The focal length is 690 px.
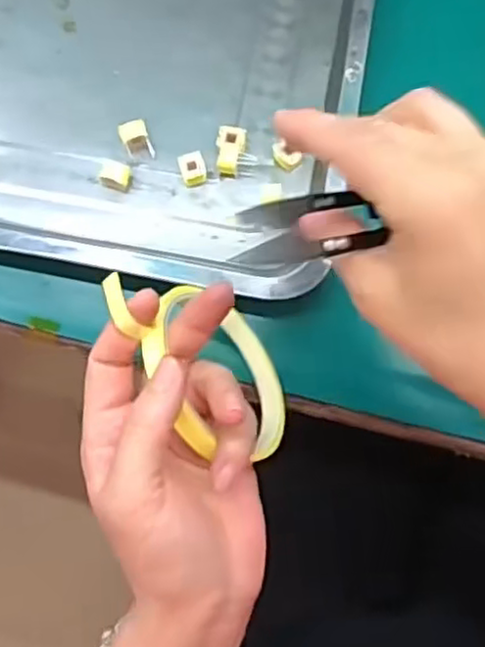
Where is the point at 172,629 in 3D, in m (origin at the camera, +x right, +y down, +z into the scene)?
(-0.028, 0.121, 0.287)

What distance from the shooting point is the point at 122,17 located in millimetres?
428

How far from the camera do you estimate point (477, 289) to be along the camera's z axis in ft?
0.712

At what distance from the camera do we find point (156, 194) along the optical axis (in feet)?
1.332

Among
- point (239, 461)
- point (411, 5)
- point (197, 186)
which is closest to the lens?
point (239, 461)

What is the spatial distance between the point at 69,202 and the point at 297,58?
16.9 centimetres

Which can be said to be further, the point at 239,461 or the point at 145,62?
the point at 145,62

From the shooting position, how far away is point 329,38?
42.2 cm

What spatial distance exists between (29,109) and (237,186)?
0.142m

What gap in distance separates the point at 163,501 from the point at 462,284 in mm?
141

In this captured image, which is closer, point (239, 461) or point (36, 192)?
point (239, 461)

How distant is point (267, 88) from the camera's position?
0.419 meters

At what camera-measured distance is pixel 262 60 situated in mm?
423

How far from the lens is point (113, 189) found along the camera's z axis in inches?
15.92

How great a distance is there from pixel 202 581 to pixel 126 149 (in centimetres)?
24.8

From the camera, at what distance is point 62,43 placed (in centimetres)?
42.5

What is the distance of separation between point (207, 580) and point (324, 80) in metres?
0.291

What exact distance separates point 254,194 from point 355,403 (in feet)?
0.464

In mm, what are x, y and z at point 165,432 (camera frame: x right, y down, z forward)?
(-31, 42, 278)

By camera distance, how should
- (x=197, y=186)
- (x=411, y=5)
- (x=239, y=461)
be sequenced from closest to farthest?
1. (x=239, y=461)
2. (x=197, y=186)
3. (x=411, y=5)

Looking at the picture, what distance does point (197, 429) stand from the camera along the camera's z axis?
1.001 feet

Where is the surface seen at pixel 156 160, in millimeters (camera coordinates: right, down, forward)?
(-53, -100, 412)
